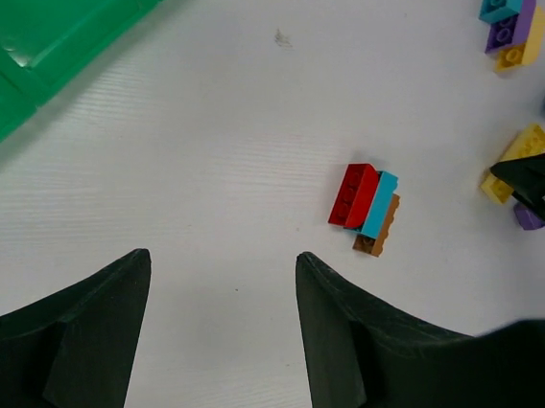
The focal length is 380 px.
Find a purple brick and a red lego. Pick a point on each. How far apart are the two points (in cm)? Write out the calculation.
Purple brick: at (529, 219), depth ≈ 43.6 cm
Red lego: at (356, 194), depth ≈ 34.7 cm
Offset in the image plane ≈ 23.5 cm
Depth offset = 43.6 - 34.7 = 8.9 cm
Distance = √(offset in the image plane² + depth offset²) = √(23.5² + 8.9²) = 25.1 cm
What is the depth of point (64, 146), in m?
0.298
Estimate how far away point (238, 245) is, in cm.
34.9
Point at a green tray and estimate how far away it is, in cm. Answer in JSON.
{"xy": [11, 39], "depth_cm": 27.7}
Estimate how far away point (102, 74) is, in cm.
30.1
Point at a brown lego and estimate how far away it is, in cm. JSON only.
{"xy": [367, 245], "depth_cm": 37.4}
